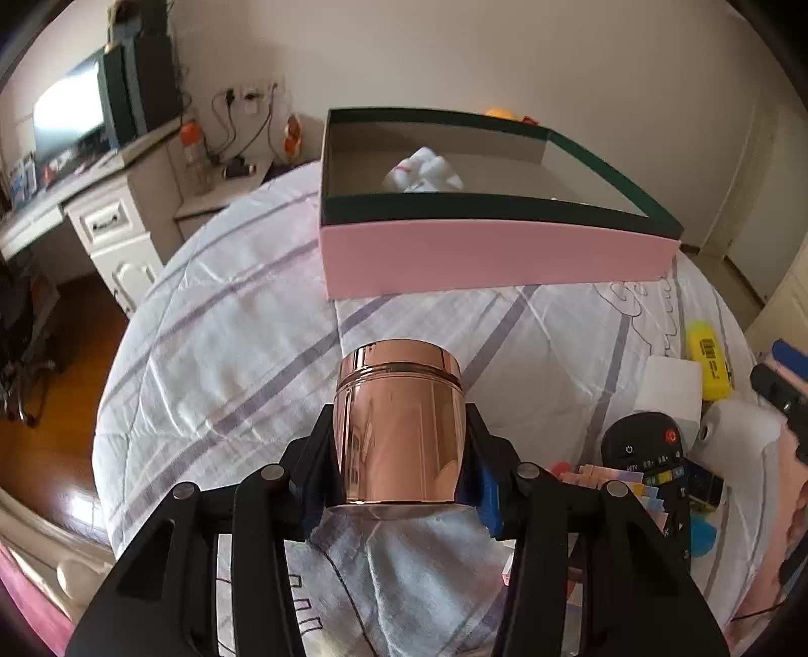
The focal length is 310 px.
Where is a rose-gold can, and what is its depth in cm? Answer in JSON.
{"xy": [399, 407], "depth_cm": 8.9}
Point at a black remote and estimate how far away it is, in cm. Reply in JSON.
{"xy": [644, 443], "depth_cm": 8.9}
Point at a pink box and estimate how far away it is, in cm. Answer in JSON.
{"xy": [540, 210], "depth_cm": 14.1}
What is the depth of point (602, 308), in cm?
17.2
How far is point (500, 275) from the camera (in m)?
0.17
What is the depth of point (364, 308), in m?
0.16
